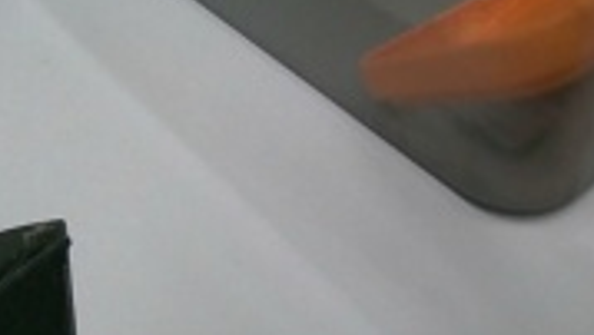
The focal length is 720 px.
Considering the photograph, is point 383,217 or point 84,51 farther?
point 84,51

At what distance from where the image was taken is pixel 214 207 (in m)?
0.193

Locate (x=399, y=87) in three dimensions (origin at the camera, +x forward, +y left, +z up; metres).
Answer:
(0.185, -0.027, 0.020)

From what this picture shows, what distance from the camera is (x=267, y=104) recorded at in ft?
0.716

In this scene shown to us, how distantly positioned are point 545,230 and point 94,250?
11.5 cm

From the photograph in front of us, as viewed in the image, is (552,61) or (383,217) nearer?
(552,61)

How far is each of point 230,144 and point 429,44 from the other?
0.068 meters

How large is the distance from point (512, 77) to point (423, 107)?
33mm

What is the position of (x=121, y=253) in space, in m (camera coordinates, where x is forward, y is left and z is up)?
(0.187, 0.044, -0.022)

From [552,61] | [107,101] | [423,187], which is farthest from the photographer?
[107,101]

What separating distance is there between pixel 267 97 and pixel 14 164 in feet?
0.247

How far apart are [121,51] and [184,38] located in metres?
0.021

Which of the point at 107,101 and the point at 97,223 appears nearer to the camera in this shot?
the point at 97,223

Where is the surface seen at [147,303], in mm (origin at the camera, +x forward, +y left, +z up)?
(175, 36, -33)

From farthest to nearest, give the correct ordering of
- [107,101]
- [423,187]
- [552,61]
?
[107,101], [423,187], [552,61]

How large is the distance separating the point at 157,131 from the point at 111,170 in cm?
1.9

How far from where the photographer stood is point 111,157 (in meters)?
0.210

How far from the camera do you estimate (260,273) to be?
17.7 centimetres

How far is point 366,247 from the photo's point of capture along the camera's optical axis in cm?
17.9

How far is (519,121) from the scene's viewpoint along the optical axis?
15.9cm

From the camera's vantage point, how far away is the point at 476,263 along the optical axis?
6.78 inches

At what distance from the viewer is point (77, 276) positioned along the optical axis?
183 millimetres

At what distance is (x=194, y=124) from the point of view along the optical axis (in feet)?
0.708
